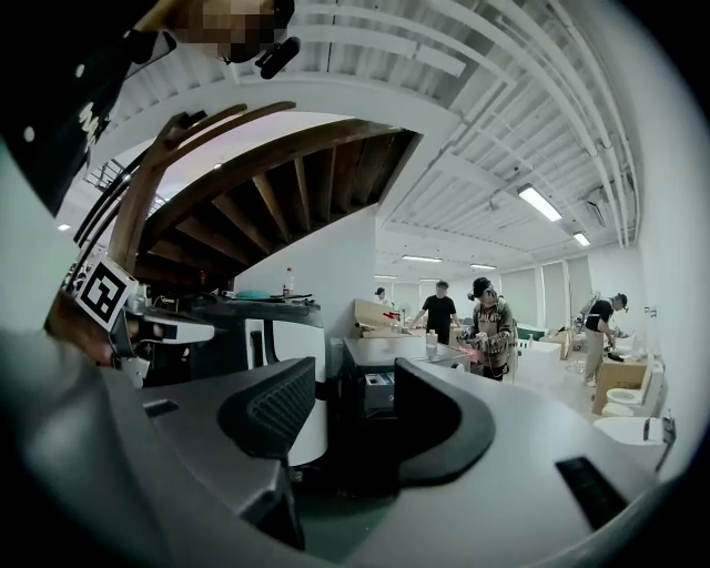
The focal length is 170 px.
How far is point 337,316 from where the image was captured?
204.6 centimetres

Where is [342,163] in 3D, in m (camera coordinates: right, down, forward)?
(-0.134, -1.016, 1.278)

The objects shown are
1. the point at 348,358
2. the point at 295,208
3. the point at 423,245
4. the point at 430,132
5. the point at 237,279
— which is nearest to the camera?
the point at 348,358

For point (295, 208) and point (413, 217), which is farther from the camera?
point (413, 217)

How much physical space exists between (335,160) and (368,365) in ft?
4.952

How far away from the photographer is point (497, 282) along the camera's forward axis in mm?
4761

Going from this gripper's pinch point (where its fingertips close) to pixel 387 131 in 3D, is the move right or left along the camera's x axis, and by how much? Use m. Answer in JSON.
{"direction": "right", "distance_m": 0.226}

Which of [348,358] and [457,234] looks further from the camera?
[457,234]

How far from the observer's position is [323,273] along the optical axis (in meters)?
2.051

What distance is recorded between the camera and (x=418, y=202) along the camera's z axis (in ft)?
7.952

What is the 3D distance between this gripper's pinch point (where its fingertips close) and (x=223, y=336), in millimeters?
719

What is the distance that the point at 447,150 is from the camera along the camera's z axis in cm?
111.7

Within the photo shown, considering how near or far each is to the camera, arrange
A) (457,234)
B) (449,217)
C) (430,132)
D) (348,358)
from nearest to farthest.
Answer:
1. (348,358)
2. (430,132)
3. (449,217)
4. (457,234)

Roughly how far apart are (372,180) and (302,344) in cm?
175.1

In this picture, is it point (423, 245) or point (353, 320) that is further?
point (423, 245)

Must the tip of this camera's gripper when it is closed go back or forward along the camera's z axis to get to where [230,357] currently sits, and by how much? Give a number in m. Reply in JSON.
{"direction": "forward", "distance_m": 0.446}

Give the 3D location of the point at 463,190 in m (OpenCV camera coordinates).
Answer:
(1.485, -1.276, 1.967)

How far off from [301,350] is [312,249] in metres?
1.534

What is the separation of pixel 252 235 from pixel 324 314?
118.9 cm

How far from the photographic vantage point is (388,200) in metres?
2.016

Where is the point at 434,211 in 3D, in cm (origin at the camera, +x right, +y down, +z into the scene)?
(131.7, -119.5, 261.9)

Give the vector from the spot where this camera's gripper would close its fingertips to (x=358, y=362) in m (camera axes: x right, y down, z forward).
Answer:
(0.012, 0.289, 0.554)

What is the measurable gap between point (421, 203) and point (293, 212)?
1950 mm

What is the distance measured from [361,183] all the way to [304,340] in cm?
174.7

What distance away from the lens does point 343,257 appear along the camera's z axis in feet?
7.024

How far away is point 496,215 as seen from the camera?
7.933 feet

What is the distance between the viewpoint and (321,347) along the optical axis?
80.3 cm
